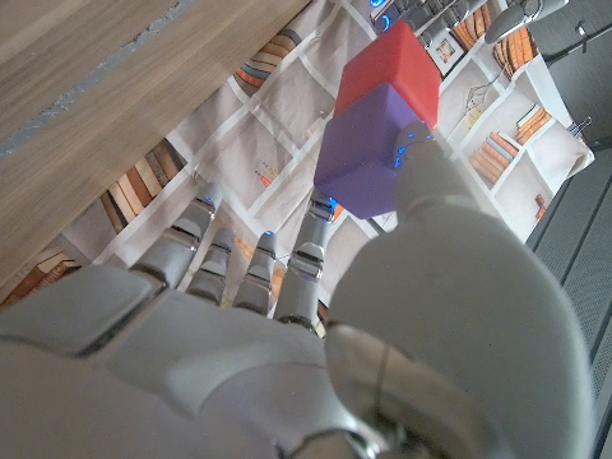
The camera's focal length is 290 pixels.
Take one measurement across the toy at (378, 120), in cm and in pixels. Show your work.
Physical size ≈ 8.9 cm
Endpoints: (339, 203), (417, 39)
Size in pixels = √((417 - 339)² + (203 - 39)²) = 182 px
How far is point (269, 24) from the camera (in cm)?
55.5
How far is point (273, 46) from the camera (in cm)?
61.9
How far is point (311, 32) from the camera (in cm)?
64.4
